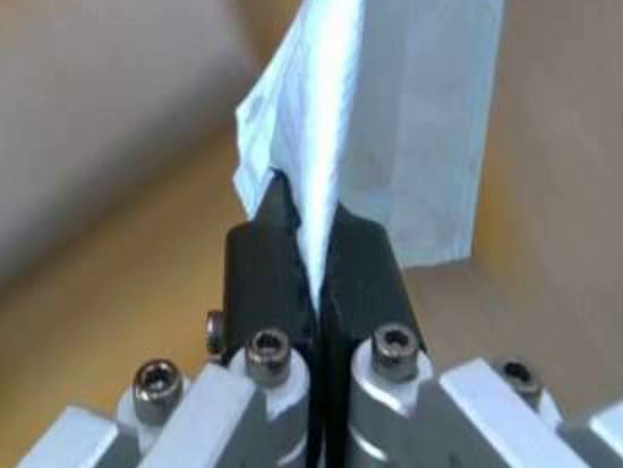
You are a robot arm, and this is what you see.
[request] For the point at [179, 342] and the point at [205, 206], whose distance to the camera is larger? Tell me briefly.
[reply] The point at [205, 206] is the farther one.
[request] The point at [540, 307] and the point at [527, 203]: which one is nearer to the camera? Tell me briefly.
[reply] Closer: the point at [540, 307]
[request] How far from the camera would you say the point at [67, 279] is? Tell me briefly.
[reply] 790 mm or so.
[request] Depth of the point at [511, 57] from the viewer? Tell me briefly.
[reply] The camera is 836 mm from the point at [511, 57].
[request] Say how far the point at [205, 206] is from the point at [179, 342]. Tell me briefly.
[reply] Roughly 195 mm.
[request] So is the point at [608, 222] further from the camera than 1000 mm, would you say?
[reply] No.
